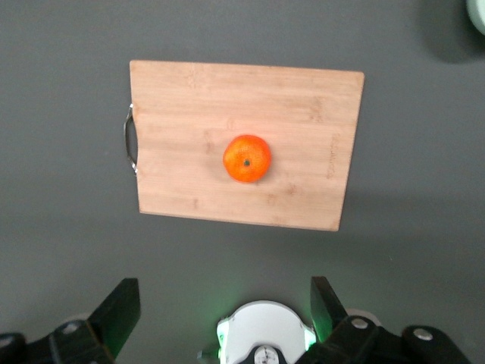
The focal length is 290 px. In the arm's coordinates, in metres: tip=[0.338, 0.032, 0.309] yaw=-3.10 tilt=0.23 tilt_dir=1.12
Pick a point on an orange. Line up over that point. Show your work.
Orange: pixel (246, 159)
Spot straight below the gripper: (257, 177)
Offset right in the image: about -0.014 m
Offset up in the image: about 0.026 m
Image right, in the arm's axes = (cos(yaw), sin(yaw)) = (cos(-3.10), sin(-3.10)) = (-0.999, -0.042)
Image up, in the arm's axes = (-sin(yaw), cos(yaw)) = (0.042, -0.999)
Move = offset right * image right + offset up * image up = -0.014 * (-0.999, -0.042) + 0.026 * (0.042, -0.999) = (0.015, -0.025) m
New position = tip + move = (0.338, 0.032) + (0.015, -0.025) = (0.353, 0.007) m
Distance to move = sqrt(0.015^2 + (-0.025)^2) = 0.029 m
Lined up already (within 0.02 m)? 0.029 >= 0.02, so no
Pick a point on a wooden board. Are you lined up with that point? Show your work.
Wooden board: pixel (192, 108)
Spot straight below the gripper: (257, 177)
Offset right in the image: about -0.097 m
Offset up in the image: about 0.091 m
Image right, in the arm's axes = (cos(yaw), sin(yaw)) = (cos(-3.10), sin(-3.10)) = (-0.999, -0.042)
Image up, in the arm's axes = (-sin(yaw), cos(yaw)) = (0.042, -0.999)
Move = offset right * image right + offset up * image up = -0.097 * (-0.999, -0.042) + 0.091 * (0.042, -0.999) = (0.101, -0.087) m
New position = tip + move = (0.338, 0.032) + (0.101, -0.087) = (0.439, -0.055) m
Distance to move = sqrt(0.101^2 + (-0.087)^2) = 0.133 m
Lined up (within 0.02 m)? 0.133 >= 0.02, so no
